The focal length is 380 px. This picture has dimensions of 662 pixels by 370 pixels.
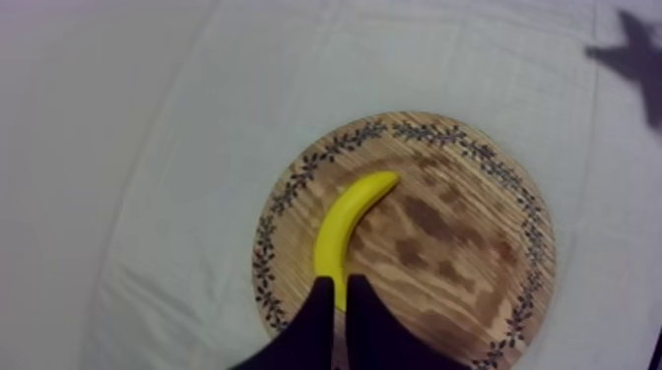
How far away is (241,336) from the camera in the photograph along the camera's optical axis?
443mm

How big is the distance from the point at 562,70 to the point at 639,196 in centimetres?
17.1

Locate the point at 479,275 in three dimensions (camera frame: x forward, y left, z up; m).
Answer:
(0.369, -0.155, -0.091)

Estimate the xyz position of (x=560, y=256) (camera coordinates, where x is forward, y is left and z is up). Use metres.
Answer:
(0.341, -0.239, -0.071)

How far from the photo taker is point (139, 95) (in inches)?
18.83

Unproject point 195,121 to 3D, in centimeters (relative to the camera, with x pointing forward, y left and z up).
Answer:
(51.0, 19.1, 9.4)

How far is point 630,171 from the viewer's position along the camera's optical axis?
32.4 centimetres

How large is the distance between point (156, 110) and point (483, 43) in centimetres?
42.9

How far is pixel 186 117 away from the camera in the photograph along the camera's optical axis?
50.0cm

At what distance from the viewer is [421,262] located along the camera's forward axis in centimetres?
39.1

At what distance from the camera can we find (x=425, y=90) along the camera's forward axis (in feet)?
1.416

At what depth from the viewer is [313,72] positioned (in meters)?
0.486

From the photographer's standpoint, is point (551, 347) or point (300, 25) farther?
point (300, 25)

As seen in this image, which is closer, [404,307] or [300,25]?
[404,307]

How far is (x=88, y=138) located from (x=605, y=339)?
67.5 cm

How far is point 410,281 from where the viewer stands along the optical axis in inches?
15.37

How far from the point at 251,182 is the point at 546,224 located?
1.166 ft

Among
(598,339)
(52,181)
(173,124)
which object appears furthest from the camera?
(173,124)

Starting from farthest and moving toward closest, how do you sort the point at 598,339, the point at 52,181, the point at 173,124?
the point at 173,124 > the point at 52,181 > the point at 598,339

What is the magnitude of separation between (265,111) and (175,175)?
0.154m

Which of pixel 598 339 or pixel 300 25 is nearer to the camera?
pixel 598 339

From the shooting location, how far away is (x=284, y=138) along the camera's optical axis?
1.583 ft

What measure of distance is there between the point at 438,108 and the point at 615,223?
243 millimetres
